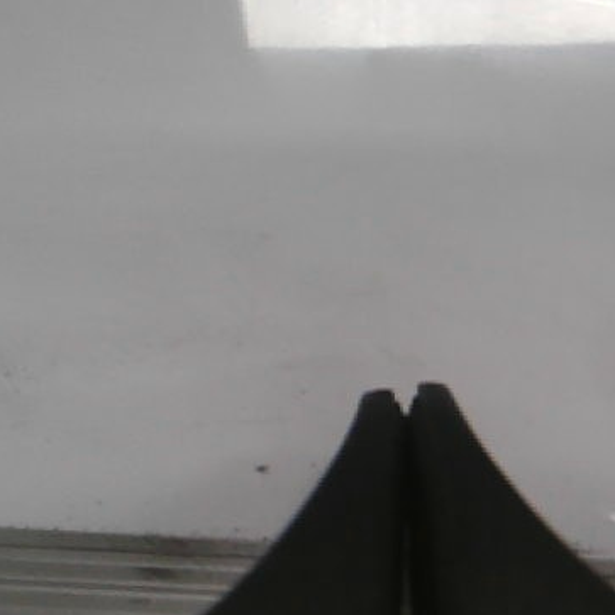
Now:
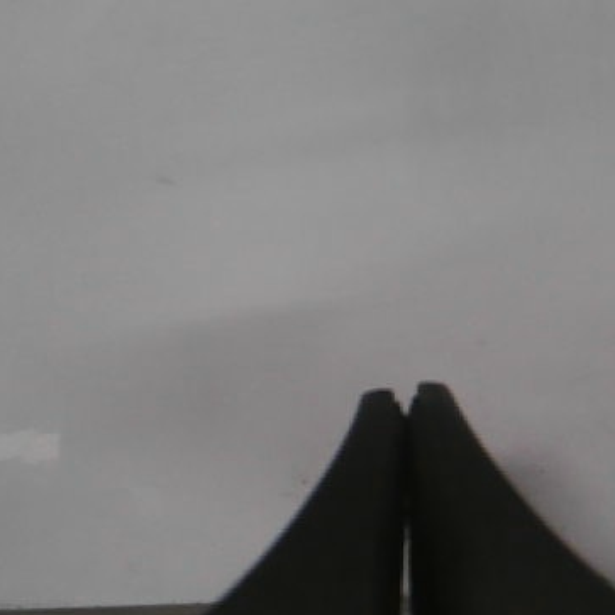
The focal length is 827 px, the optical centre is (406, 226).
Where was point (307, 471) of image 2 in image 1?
[19, 379]
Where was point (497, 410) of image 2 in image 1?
[266, 335]
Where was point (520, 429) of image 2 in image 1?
[289, 359]
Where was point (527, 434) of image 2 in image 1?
[295, 366]
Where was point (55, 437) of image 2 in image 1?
out of view
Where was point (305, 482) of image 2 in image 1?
[14, 391]
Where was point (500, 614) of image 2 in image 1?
on the gripper
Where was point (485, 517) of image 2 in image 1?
on the gripper
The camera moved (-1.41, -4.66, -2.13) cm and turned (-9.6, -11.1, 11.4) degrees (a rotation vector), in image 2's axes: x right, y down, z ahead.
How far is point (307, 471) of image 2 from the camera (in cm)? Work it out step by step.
Match in image 1: (19, 379)
Lens distortion: small
Corrected for the turn = (19, 379) rotated by (9.6, 11.1, -11.4) degrees = (226, 286)
Parallax in y = 286 - 471 = -185 px
Pixels from centre = 286 - 226 = 60 px
Depth = (focal length * move down - pixels from centre * move ahead) / parallax = (827 * (-4.66) - 60 * (-2.13)) / (-185) = (-3853.82 - (-127.8)) / (-185) = -3726.02 / (-185) = 20.1 cm
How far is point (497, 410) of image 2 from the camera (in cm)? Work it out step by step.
Match in image 1: (266, 335)
Lens distortion: small
Corrected for the turn = (266, 335) rotated by (9.6, 11.1, -11.4) degrees = (437, 205)
Parallax in y = 205 - 410 = -205 px
Pixels from centre = 205 - 226 = -21 px
Depth = (focal length * move down - pixels from centre * move ahead) / parallax = (827 * (-4.66) - (-21) * (-2.13)) / (-205) = (-3853.82 - 44.73) / (-205) = -3898.55 / (-205) = 19.0 cm
